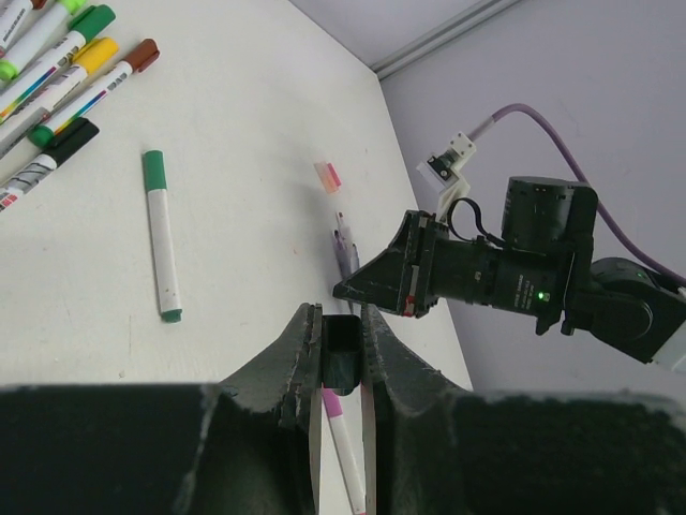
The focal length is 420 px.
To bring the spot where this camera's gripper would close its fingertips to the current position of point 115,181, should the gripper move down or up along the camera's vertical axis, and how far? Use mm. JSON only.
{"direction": "up", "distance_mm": 70}

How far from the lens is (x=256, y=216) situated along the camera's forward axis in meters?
0.382

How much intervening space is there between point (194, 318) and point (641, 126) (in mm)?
715

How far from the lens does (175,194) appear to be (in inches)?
12.23

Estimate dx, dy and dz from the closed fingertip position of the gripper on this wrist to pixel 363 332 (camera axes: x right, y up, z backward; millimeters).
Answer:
(5, -1, 36)

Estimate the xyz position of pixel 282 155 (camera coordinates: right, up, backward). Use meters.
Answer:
(-0.066, 0.114, -0.450)

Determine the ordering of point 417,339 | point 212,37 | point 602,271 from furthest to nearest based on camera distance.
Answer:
point 417,339 → point 212,37 → point 602,271

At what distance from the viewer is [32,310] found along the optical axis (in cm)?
21.1

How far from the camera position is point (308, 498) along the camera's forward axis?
80 millimetres

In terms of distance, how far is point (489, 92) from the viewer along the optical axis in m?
0.760

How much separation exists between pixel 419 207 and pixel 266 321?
52.6 centimetres

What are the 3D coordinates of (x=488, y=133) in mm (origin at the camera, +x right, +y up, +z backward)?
(264, 234, -763)

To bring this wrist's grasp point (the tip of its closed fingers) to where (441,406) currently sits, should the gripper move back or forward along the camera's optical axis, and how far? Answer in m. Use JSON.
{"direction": "back", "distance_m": 0.115}

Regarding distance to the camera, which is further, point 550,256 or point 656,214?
point 656,214

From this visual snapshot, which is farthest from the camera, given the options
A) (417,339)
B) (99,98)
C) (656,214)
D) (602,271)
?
(656,214)

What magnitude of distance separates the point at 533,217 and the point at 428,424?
0.342 metres

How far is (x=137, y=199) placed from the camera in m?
0.282

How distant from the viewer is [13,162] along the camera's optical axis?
0.221 meters

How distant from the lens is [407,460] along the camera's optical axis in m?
0.050

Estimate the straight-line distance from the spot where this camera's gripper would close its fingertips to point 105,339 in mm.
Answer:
163

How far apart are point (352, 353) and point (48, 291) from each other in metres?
0.186

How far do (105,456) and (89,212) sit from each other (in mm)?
262

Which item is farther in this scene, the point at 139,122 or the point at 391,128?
the point at 391,128

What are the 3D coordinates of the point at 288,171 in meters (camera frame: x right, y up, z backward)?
(-0.059, 0.097, -0.451)

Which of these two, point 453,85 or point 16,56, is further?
point 453,85

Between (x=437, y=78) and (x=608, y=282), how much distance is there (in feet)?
1.977

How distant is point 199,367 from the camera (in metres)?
0.284
